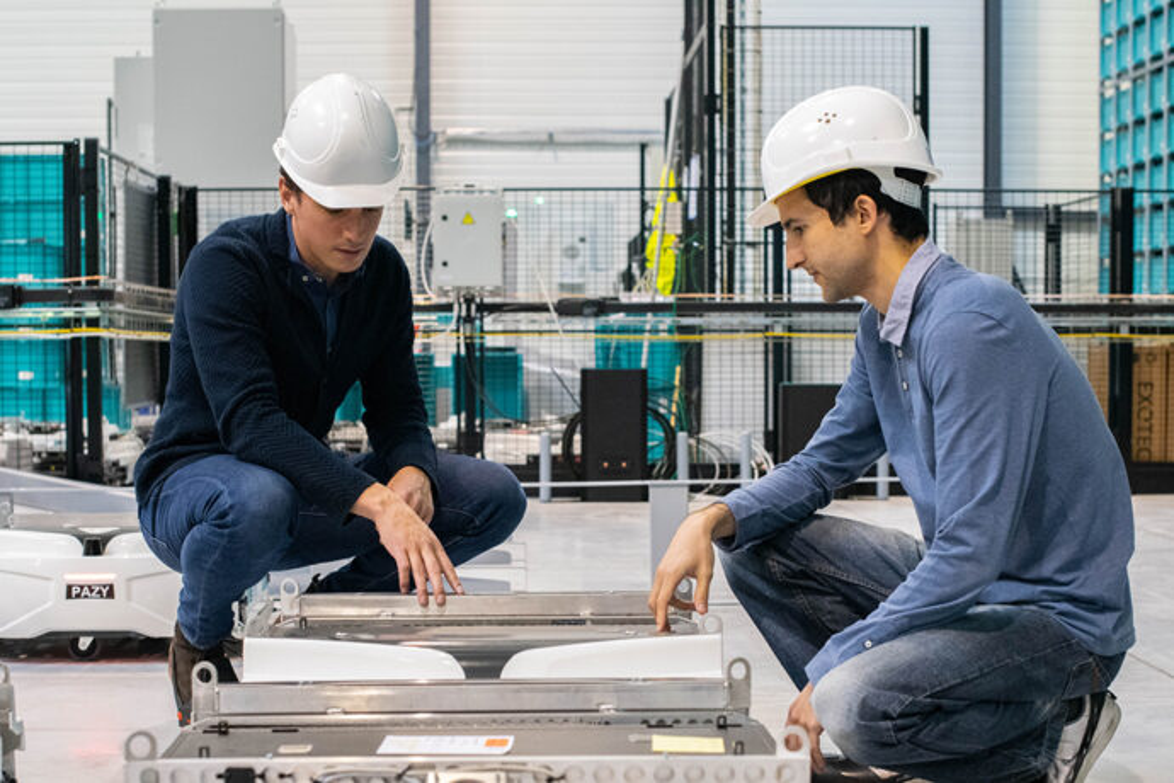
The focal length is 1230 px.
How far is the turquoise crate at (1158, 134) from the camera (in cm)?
972.7
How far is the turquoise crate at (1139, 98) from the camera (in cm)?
995.3
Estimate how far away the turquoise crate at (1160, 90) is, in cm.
961.7
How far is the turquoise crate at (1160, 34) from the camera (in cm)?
951.6
